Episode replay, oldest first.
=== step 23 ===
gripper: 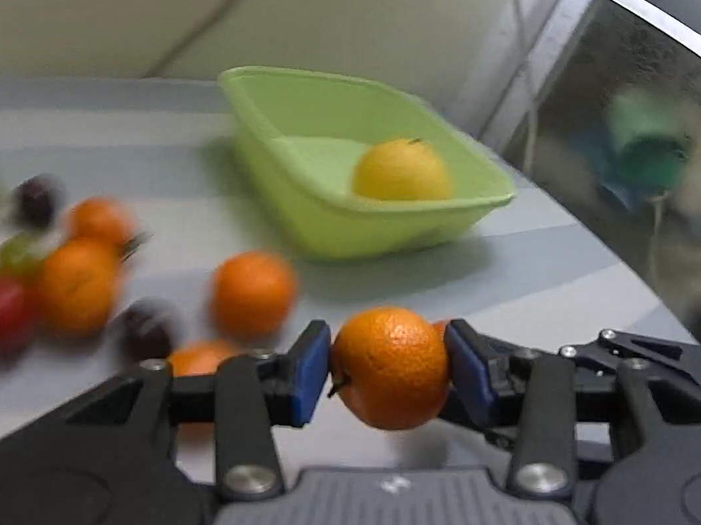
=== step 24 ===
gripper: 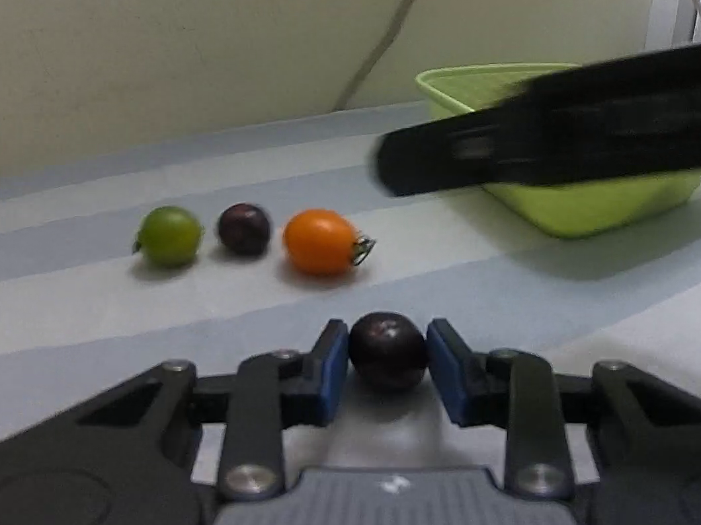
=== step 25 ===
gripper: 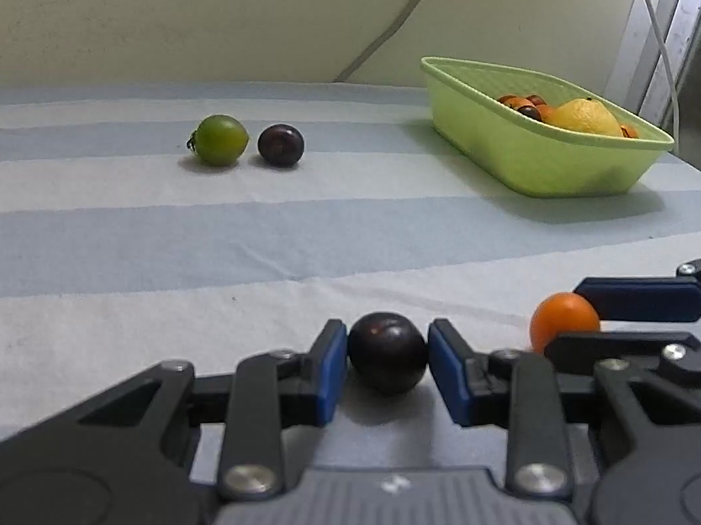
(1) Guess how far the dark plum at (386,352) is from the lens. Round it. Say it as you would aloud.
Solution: Six inches.
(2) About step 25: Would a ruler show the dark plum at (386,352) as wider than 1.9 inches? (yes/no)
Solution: No.
